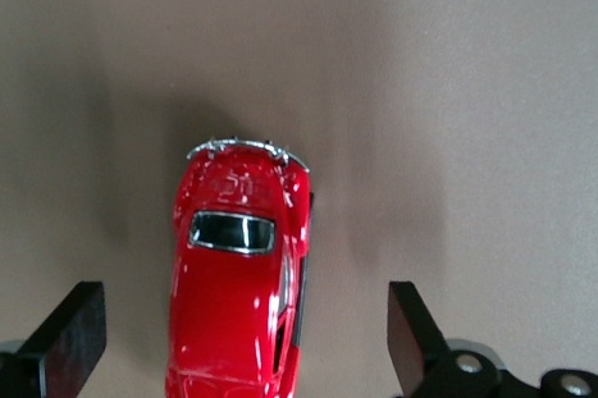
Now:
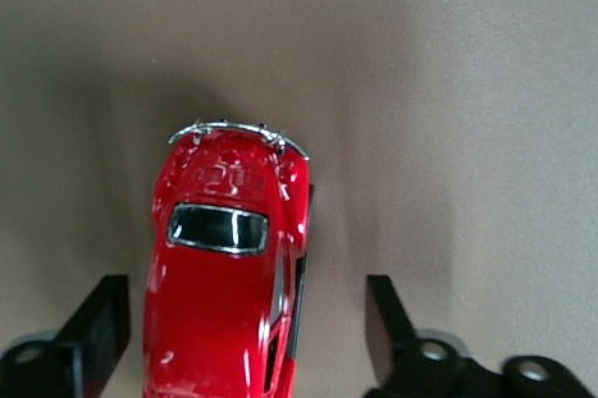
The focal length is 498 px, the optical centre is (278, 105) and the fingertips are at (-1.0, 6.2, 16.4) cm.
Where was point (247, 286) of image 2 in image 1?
[257, 281]
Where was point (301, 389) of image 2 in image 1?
[305, 372]
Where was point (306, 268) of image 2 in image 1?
[308, 265]
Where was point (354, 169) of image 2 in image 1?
[350, 175]
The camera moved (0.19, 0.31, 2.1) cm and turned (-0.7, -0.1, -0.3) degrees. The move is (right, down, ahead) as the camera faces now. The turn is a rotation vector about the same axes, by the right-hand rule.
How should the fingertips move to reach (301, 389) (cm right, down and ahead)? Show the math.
In image 1: (305, 372)
Lens distortion: small
With the camera's turn undone = (305, 372) rotated by (0.7, 0.1, 0.3) degrees = (304, 364)
Shift in y = 364 − 389 = -25 px
Pixels from centre = 364 − 105 = 259 px
Depth = (focal length × move down − pixels from centre × move ahead) / shift = (498 × 0.31 − 259 × 2.1) / (-25) = (154.38 − 543.9) / (-25) = -389.52 / (-25) = 15.6 cm
Right of the camera = (x − centre x) × depth / focal length = (301 − 278) × 15.6 / 498 = 0.7 cm
Down from the camera = (y − centre y) × depth / focal length = (389 − 105) × 15.6 / 498 = 8.9 cm
From the fingertips = (right, down, depth) − fingertips = (0.7, 8.9, 15.6) − (-1.0, 6.2, 16.4) = (1.7, 2.7, -0.8) cm
If I closed now, would that point be between the fingertips? no
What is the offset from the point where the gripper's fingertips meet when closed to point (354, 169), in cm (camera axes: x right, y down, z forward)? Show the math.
In image 1: (350, 175)
Lens distortion: small
With the camera's turn undone = (350, 175) rotated by (0.7, 0.1, 0.3) degrees = (350, 169)
Shift in x = 350 − 354 = -4 px, too small to triangulate
Depth ≈ 14.6 cm
Right of the camera = (x − centre x) × depth / focal length = (354 − 278) × 14.6 / 498 = 2.2 cm
Down from the camera = (y − centre y) × depth / focal length = (169 − 105) × 14.6 / 498 = 1.9 cm
From the fingertips = (right, down, depth) − fingertips = (2.2, 1.9, 14.6) − (-1.0, 6.2, 16.4) = (3.2, -4.3, -1.8) cm
If I closed now, would that point be between the fingertips? no
